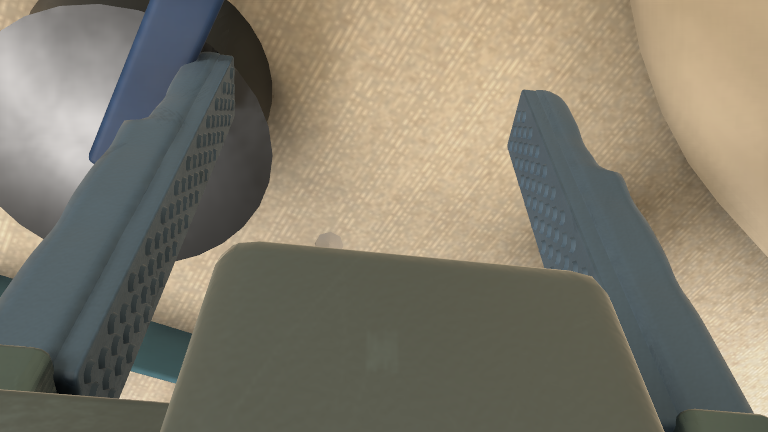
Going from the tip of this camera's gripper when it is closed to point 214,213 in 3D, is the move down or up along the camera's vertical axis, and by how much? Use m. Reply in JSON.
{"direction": "down", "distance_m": 0.028}

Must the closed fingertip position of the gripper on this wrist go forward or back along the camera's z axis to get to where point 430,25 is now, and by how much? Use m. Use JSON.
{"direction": "forward", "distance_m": 0.043}

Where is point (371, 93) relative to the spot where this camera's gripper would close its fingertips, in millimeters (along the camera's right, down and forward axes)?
(-2, -12, 54)

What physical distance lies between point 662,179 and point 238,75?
0.563 feet

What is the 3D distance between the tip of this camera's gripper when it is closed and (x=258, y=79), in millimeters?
58

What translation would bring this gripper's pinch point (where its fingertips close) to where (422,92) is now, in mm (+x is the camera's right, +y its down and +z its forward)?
(15, -13, 56)

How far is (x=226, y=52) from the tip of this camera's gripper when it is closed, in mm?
56

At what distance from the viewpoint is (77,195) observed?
10.5cm

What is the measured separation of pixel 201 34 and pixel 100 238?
67 millimetres

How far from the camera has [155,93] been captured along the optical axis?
154 millimetres

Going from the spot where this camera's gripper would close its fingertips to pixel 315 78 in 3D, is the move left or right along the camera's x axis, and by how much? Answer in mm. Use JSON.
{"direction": "left", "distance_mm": 21}

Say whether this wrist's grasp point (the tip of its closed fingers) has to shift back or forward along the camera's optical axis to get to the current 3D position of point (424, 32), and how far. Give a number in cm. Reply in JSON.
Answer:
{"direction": "forward", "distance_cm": 4.4}

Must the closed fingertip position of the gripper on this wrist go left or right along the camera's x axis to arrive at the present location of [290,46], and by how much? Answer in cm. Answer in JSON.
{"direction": "left", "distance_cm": 2.8}

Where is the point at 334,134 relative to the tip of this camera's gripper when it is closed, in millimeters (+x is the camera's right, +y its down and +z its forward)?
(-15, 0, 62)

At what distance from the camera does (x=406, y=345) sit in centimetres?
4.3

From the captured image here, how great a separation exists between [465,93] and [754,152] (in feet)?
0.30

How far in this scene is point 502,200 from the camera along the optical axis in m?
0.25

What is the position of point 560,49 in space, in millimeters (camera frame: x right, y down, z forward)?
(59, -56, 218)

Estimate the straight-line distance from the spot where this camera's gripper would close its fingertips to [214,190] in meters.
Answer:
0.05

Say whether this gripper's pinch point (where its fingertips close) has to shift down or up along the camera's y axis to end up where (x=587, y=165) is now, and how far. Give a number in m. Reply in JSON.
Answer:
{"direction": "down", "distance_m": 0.019}
